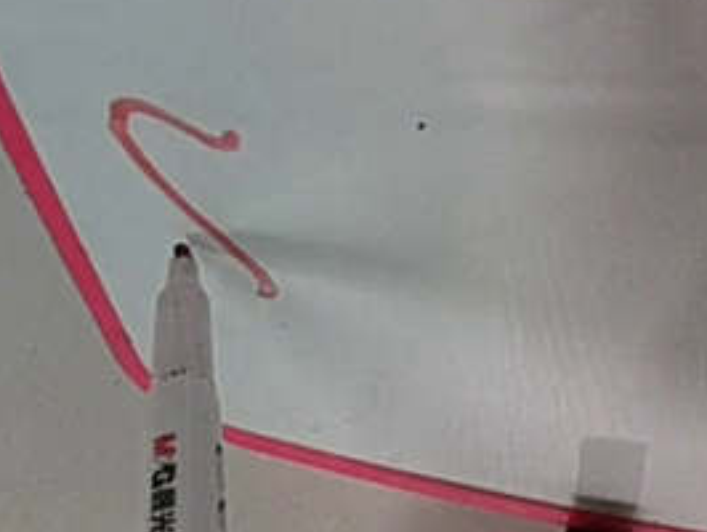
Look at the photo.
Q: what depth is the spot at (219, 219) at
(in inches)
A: Roughly 5.6in.
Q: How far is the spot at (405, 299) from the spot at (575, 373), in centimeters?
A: Approximately 3.0cm.
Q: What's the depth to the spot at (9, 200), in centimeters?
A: About 26.0cm.
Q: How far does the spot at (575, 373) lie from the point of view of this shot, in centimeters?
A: 14.1cm.
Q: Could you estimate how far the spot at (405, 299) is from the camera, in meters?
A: Approximately 0.141m.
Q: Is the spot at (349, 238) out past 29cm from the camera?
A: no
